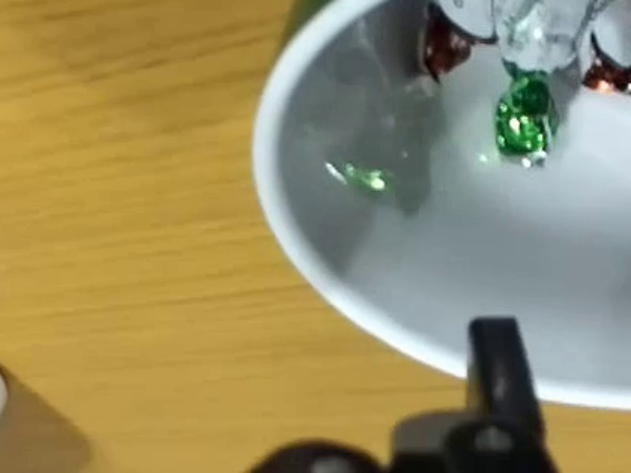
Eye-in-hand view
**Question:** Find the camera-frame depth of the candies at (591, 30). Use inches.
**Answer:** 8.5 inches.

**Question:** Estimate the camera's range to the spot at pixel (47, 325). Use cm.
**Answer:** 43.4 centimeters.

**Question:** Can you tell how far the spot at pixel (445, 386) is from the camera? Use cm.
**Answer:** 40.7 centimeters.

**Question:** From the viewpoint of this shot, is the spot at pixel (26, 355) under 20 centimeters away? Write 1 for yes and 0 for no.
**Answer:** 0

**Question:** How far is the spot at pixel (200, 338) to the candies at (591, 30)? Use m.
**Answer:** 0.237 meters.

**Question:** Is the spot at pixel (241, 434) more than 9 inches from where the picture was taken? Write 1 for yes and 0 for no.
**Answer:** 1

